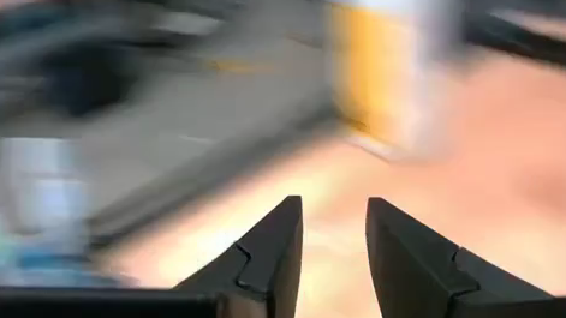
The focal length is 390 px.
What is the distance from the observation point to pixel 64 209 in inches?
13.29

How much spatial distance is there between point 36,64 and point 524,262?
2891 millimetres

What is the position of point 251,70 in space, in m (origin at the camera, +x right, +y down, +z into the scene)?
(-0.238, -0.683, 2.974)

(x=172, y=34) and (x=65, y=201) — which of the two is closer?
(x=65, y=201)

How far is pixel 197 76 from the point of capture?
3.044m

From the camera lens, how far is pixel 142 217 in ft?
1.487

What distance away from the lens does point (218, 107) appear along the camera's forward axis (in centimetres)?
257.9

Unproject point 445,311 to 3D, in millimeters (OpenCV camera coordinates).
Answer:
(26, 24, 61)

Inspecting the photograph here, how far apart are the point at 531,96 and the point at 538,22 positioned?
0.970 feet

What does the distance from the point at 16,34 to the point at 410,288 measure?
3178 millimetres

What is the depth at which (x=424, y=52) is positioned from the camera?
1.285ft

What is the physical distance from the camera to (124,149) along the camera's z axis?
2.330 m

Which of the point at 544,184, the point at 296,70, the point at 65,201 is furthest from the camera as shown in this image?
the point at 296,70

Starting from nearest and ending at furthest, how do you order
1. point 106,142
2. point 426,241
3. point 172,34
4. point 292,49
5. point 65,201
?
point 426,241 < point 65,201 < point 106,142 < point 292,49 < point 172,34

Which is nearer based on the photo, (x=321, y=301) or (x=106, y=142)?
(x=321, y=301)

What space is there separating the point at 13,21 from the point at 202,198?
2.800 m

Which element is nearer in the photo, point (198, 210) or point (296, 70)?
point (198, 210)

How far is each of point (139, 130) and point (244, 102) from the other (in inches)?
26.87

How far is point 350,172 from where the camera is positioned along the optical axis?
0.488 metres

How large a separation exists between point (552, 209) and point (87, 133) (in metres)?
2.679

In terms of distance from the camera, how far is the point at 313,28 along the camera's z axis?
3539 mm

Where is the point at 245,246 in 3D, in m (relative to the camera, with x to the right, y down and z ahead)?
(-0.007, 0.016, 0.074)

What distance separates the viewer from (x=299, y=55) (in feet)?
10.075
